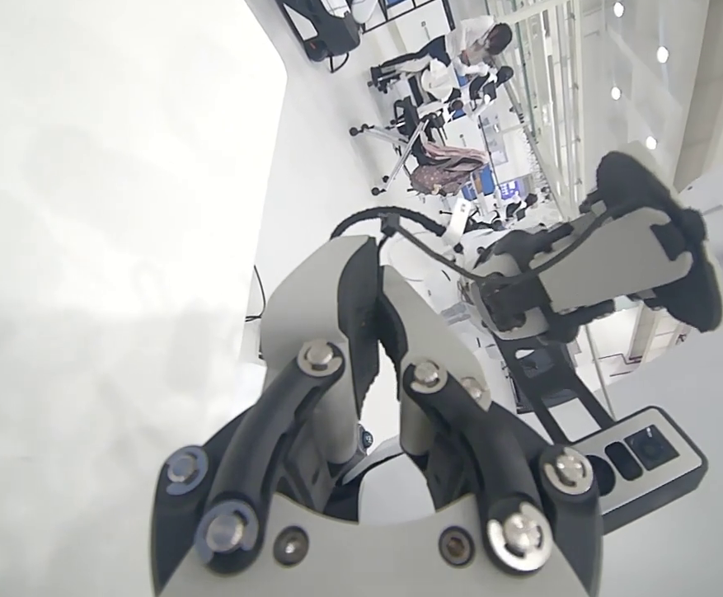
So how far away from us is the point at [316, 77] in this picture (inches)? Approximately 100.4 in.
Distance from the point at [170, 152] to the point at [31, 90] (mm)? Straight line: 103 mm.
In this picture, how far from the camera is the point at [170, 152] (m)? Roughly 0.316 m.
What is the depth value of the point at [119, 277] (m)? The camera is 0.252 m from the point at [119, 277].
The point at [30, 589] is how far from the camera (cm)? About 17.4 cm from the camera.
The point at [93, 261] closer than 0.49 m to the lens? yes
